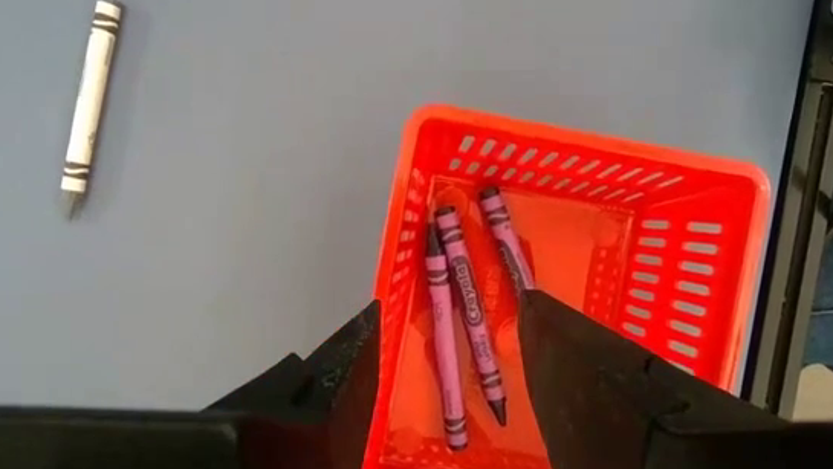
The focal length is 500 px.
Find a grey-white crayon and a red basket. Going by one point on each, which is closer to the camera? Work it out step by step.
Grey-white crayon: pixel (89, 98), depth ~ 19.7 cm
Red basket: pixel (694, 239), depth ~ 16.9 cm
Comparison: 16.9 < 19.7
Answer: red basket
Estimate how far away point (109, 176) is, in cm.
20.5
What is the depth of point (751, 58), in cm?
20.9
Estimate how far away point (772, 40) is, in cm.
20.9
